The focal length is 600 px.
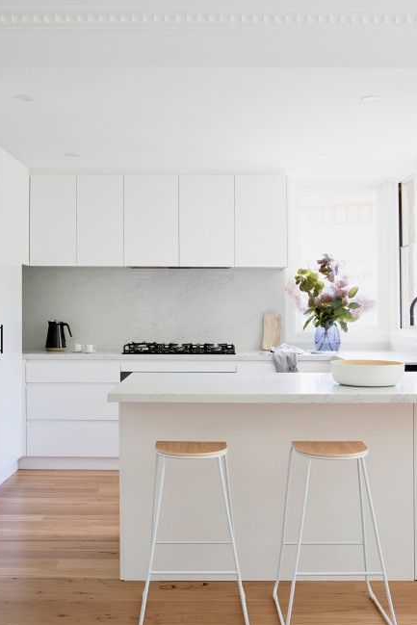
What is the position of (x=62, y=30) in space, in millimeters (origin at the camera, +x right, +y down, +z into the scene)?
(-706, -1361, 2861)

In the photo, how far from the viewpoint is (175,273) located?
546cm

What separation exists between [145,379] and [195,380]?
27 cm

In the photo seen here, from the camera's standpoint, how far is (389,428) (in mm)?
2831

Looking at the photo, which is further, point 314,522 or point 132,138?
point 132,138

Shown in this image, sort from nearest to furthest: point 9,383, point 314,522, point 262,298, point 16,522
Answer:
point 314,522, point 16,522, point 9,383, point 262,298

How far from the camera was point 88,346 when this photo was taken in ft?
16.6

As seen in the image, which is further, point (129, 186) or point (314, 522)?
point (129, 186)

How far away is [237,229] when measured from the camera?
16.6 feet

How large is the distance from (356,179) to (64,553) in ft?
13.2

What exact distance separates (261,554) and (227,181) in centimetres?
316

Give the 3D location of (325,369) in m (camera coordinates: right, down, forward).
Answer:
(0.94, 0.46, 4.85)

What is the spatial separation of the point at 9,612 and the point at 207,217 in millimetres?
3347

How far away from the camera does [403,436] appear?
2825mm

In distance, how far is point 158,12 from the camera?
111 inches

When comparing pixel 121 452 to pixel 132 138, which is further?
pixel 132 138

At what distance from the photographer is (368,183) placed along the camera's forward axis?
18.2 feet

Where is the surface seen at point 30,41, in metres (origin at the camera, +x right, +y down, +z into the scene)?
(-0.87, -1.31, 2.88)

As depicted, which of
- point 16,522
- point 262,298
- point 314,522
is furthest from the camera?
point 262,298

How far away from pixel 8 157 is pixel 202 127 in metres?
1.59

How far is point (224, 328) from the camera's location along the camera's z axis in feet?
17.9

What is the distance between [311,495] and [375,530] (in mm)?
475

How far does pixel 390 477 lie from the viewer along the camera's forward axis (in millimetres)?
2823
